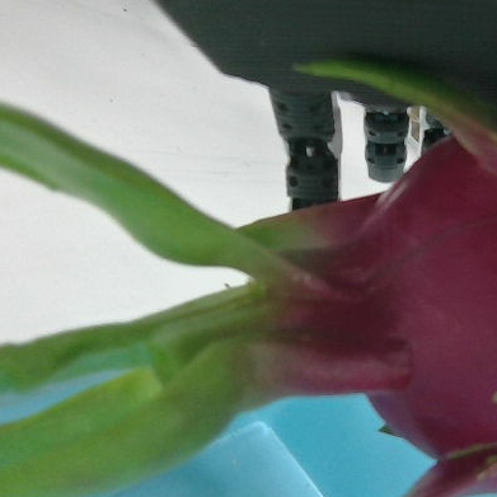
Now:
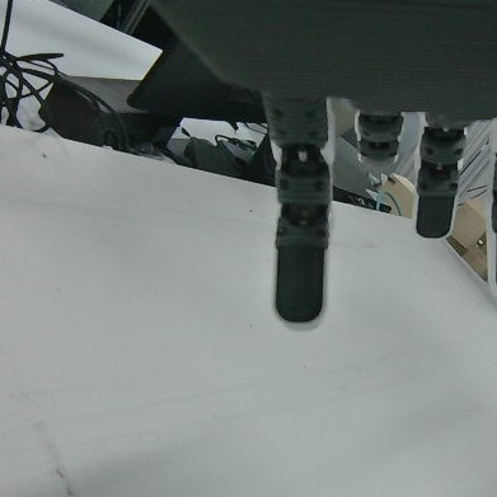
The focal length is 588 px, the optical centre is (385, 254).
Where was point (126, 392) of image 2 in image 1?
out of view
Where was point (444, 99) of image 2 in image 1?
on the gripper
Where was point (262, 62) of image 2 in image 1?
on the gripper
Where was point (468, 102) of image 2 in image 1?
on the gripper
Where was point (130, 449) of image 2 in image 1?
out of view
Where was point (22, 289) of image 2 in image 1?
out of view
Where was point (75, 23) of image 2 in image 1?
out of view
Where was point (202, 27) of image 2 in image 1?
on the gripper
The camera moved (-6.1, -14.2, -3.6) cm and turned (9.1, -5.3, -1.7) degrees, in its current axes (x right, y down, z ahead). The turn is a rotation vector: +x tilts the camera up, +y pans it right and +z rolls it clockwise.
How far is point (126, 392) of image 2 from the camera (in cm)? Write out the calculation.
Same point in image 1: out of view, so can't triangulate
Depth ~ 45.6 cm
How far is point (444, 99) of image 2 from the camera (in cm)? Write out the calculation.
Same point in image 1: it moves with the camera, so can't triangulate
Depth ~ 9.8 cm
